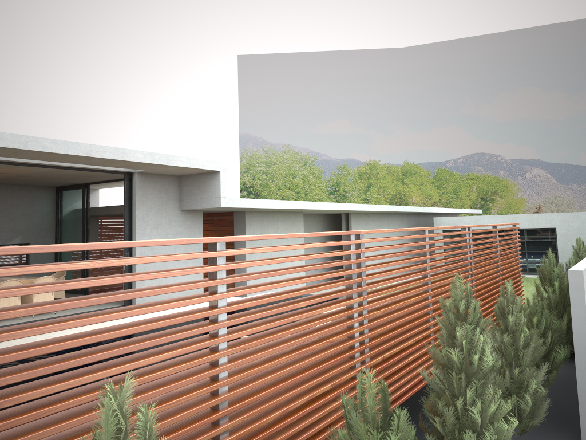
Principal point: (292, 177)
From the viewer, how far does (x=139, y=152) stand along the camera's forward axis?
10789 mm

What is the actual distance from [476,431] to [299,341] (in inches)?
71.3

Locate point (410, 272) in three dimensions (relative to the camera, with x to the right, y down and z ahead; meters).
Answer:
(1.36, 1.10, 5.83)

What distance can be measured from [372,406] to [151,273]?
1.51 m

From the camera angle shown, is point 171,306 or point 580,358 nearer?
point 171,306

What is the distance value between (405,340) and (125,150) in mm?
7253

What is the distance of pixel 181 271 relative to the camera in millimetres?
2818

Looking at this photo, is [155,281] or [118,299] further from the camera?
[155,281]

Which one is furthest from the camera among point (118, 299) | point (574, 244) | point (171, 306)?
point (574, 244)

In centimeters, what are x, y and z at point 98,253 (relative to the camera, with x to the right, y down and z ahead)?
(-668, 261, 1738)

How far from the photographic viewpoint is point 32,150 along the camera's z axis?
350 inches

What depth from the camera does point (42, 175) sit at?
12695 mm

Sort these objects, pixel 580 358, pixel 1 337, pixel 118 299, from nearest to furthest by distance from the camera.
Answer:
pixel 1 337 < pixel 118 299 < pixel 580 358

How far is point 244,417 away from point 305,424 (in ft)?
2.43

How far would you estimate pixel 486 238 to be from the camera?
79.6 ft

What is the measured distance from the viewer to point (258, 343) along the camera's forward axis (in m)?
3.32

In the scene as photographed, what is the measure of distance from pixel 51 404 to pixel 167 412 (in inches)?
29.3

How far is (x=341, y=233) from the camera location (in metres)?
4.35

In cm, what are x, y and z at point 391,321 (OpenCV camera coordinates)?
(101, 148, 522)

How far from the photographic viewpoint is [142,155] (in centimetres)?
1085

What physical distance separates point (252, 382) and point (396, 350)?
2.28 meters

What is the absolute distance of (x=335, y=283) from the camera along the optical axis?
4.20 metres

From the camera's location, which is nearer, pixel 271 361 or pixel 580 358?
pixel 271 361
